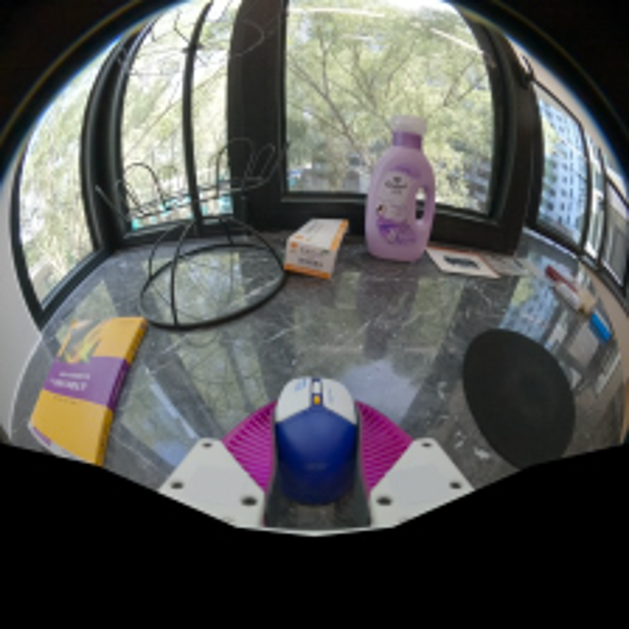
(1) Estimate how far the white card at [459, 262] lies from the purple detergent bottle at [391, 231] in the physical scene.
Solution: Around 17.7cm.
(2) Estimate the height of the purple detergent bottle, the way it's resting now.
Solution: I'd say 25.5cm.
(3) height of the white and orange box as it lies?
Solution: Its top is 5.7cm up.
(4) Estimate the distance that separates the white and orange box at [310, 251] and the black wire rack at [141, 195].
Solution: Approximately 53.9cm.
